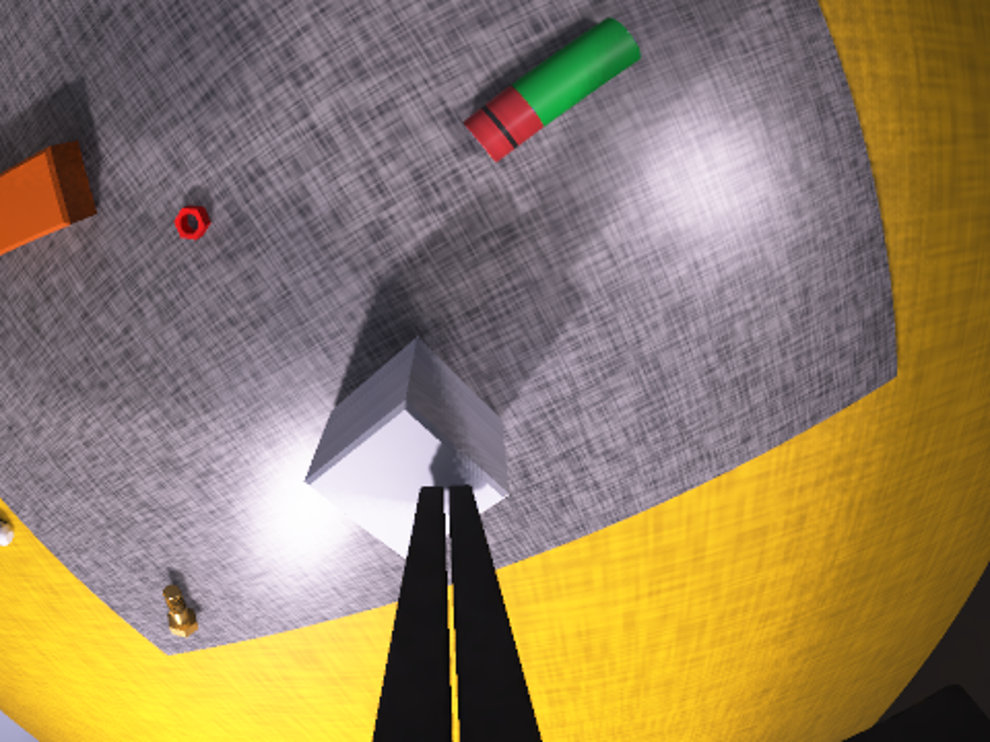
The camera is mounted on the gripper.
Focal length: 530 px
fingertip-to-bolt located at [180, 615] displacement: 136 millimetres to the left, 114 millimetres down and 62 millimetres forward.
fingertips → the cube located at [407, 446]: 19 millimetres.
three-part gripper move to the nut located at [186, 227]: 81 millimetres to the left, 73 millimetres up and 33 millimetres forward.
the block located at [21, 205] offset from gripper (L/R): 138 millimetres to the left.
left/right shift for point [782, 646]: 220 millimetres to the right.
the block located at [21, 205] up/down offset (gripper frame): 88 millimetres up.
